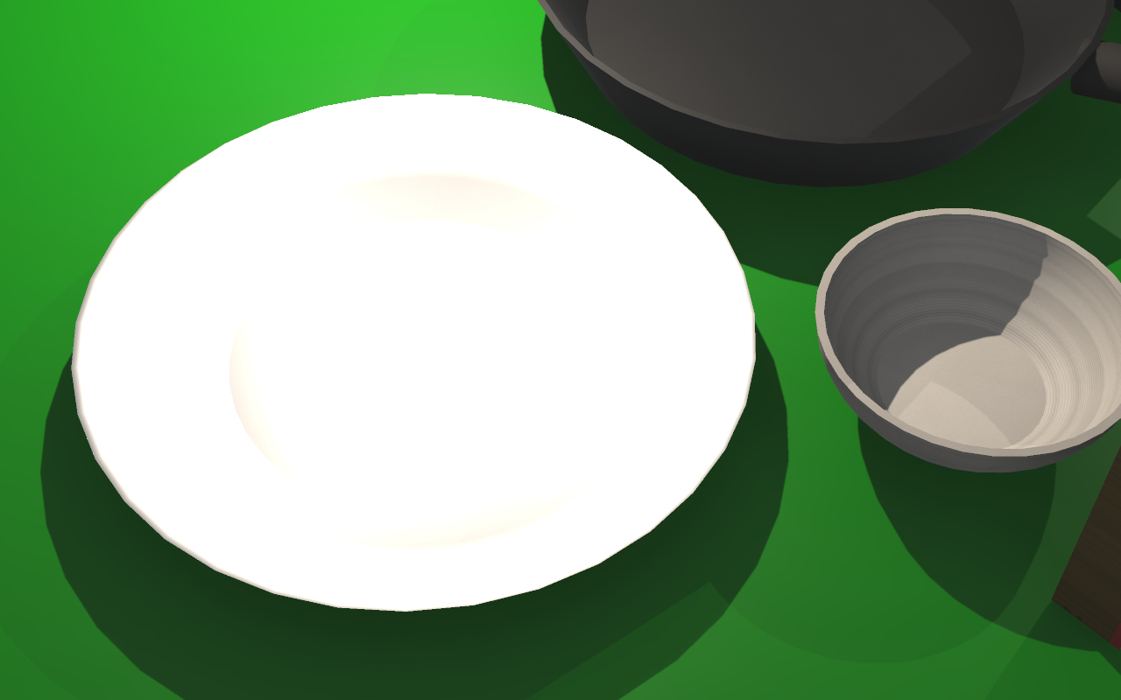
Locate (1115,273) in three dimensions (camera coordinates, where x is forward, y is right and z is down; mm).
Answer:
(616, 207, -29)

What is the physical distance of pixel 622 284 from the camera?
1.963 ft

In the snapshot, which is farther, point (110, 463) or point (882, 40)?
point (882, 40)

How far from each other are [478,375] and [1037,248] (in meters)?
0.202

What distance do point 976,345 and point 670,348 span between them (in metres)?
0.110

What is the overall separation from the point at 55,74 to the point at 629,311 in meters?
0.270

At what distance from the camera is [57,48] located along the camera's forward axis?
2.272 ft

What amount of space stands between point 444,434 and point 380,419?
0.075 ft

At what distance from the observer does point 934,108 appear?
66.9 cm

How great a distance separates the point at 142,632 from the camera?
0.512 m

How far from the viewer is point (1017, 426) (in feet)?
1.849

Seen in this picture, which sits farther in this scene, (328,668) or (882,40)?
(882,40)

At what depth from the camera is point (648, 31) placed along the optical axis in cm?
69.8

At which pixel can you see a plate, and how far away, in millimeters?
(413, 352), 582 millimeters

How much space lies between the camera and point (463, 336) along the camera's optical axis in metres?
0.587

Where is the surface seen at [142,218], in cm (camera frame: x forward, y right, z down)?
(59.6, -15.1, -4.8)

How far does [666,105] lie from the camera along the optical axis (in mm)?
606

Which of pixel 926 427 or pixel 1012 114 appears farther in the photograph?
pixel 1012 114
